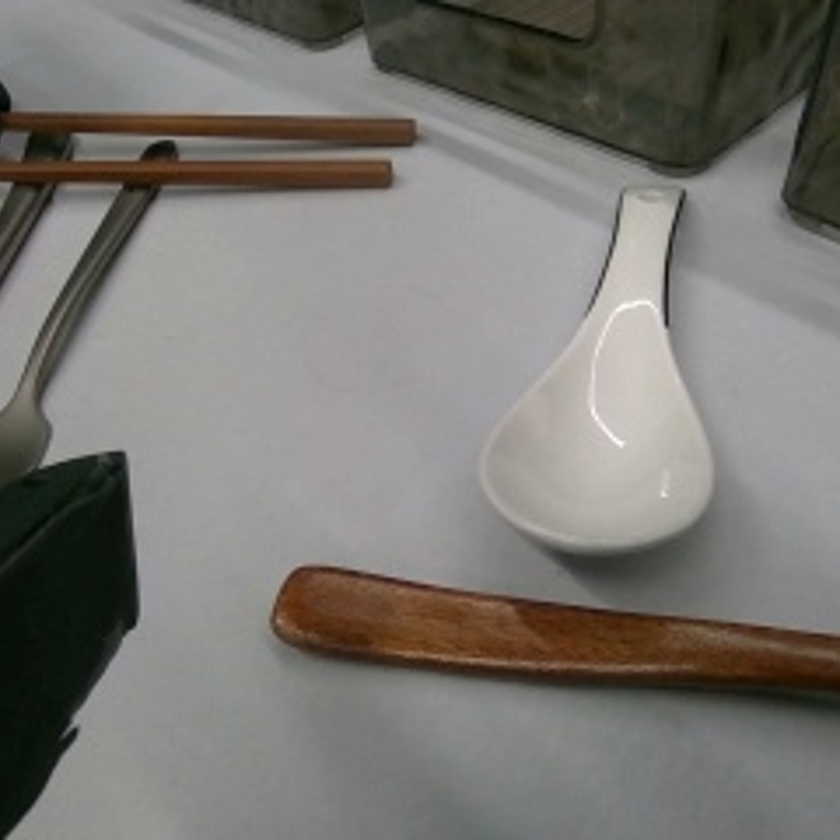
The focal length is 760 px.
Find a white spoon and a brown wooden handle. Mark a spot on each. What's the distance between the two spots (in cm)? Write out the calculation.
White spoon: pixel (596, 460), depth: about 14.6 cm
Brown wooden handle: pixel (351, 614), depth: about 13.9 cm
Gap across the image: about 5.4 cm
Depth gap = 14.6 - 13.9 = 0.7 cm
Total distance = sqrt(gap across the image^2 + depth gap^2) = sqrt(5.4^2 + 0.7^2) = 5.4 cm
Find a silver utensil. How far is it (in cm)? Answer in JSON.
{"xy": [5, 449], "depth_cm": 18.6}
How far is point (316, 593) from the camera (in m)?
0.142
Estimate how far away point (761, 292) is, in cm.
18.5
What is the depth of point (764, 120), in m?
0.230
